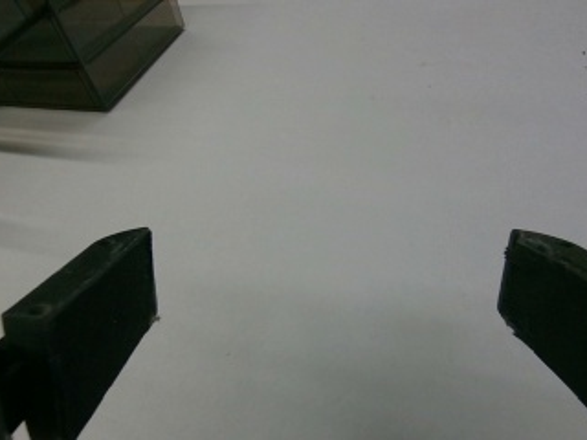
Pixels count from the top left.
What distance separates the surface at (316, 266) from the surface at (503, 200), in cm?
About 9.4 cm

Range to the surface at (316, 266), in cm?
About 17.5 cm

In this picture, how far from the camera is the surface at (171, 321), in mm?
About 166 mm

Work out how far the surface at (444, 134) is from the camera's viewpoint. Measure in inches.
About 8.7 in

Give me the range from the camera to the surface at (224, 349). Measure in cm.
About 15.5 cm

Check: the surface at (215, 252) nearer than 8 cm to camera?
No

